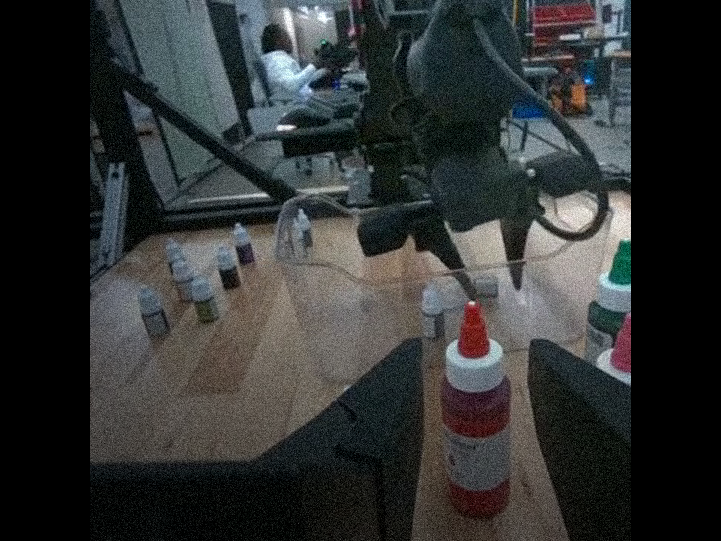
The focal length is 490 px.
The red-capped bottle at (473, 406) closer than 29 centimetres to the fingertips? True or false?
true
